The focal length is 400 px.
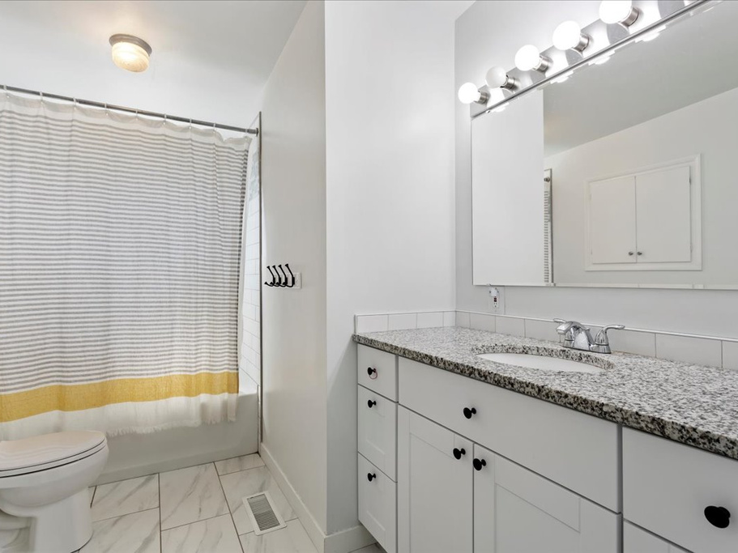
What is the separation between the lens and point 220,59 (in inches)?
88.1

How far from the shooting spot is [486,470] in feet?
3.48

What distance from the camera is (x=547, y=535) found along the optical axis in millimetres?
890

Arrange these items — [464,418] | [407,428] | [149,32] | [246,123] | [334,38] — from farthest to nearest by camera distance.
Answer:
[246,123], [149,32], [334,38], [407,428], [464,418]

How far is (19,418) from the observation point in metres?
1.99

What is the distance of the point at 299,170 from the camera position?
6.37 feet

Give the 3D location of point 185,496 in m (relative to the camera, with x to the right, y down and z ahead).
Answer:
(-0.95, 1.14, 2.08)

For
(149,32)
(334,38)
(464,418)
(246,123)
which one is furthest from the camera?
(246,123)

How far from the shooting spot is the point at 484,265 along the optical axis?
72.2 inches

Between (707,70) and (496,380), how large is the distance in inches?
41.7

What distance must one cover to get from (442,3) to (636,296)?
1606 mm

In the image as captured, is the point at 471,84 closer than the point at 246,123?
Yes

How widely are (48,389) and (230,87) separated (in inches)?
78.7

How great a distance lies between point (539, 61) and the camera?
154 cm

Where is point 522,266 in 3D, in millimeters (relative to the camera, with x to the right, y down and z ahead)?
(636, -41, 1675)

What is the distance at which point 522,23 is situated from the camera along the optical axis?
5.46 ft

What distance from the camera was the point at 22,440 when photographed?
5.94 ft

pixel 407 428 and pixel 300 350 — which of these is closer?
pixel 407 428

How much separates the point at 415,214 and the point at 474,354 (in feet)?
2.53

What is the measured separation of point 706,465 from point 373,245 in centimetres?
129

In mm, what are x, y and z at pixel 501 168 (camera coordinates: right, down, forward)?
(578, -471, 1764)

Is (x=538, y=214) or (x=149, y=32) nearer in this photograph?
(x=538, y=214)

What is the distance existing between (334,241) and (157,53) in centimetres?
155
